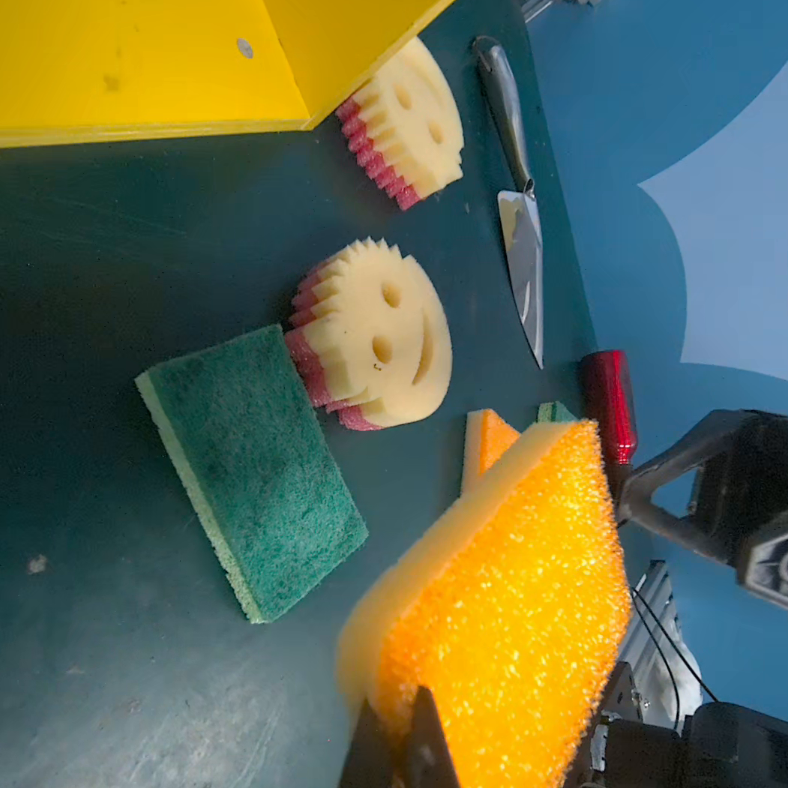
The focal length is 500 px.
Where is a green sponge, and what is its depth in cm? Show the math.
Location: (226, 397)
Edges: (205, 349), (314, 586)
Apparent size = √((314 - 205)² + (586 - 349)²) = 261 px
Physical size ≈ 11.2 cm
Distance = focal length · physical size / apparent size = 500 · 11.2 / 261 = 21.5 cm
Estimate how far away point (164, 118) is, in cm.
23.0
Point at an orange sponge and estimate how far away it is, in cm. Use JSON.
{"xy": [495, 615], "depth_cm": 11.3}
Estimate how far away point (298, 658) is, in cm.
25.3
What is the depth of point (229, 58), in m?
0.261
